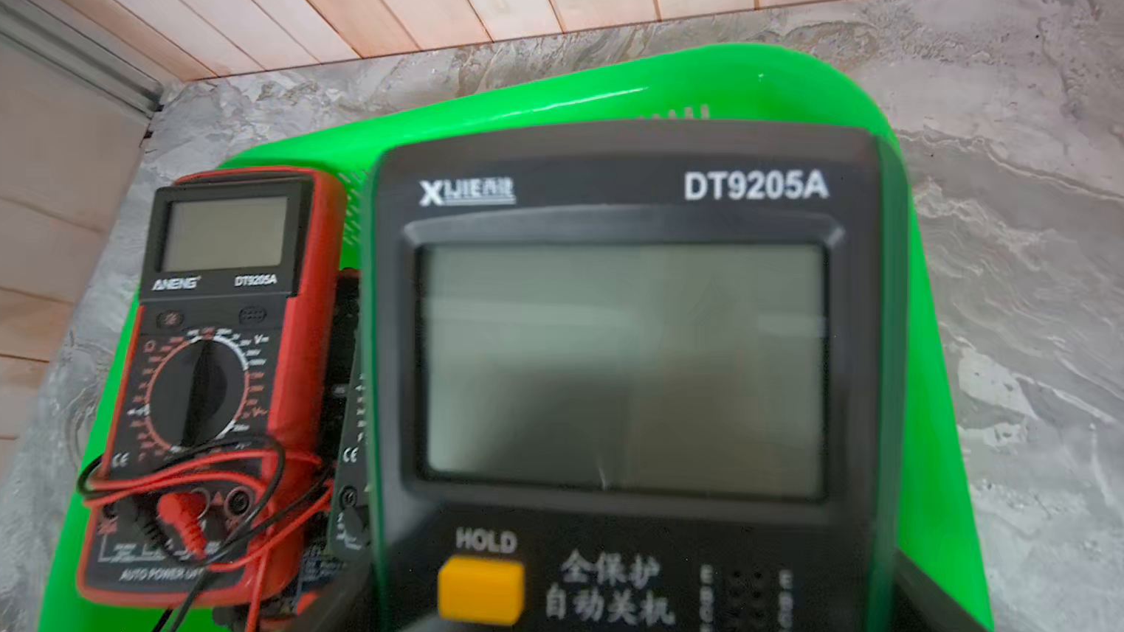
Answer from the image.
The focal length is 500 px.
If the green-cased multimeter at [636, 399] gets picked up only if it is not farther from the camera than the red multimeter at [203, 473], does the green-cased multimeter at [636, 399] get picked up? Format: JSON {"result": "yes"}
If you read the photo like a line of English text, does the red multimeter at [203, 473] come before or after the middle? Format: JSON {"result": "before"}
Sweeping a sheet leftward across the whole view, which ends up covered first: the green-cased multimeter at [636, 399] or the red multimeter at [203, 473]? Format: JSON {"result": "the green-cased multimeter"}
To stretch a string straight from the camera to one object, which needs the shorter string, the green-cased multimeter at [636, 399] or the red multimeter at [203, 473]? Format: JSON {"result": "the green-cased multimeter"}
